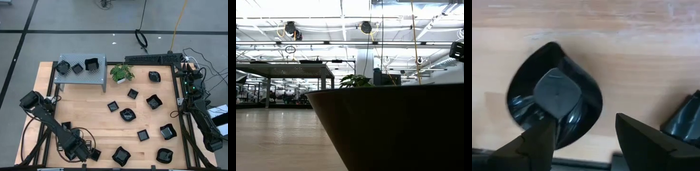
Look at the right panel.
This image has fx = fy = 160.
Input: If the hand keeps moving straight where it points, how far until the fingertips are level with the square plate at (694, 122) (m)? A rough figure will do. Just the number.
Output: 0.04
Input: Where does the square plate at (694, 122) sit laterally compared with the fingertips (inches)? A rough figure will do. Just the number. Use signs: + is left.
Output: -4
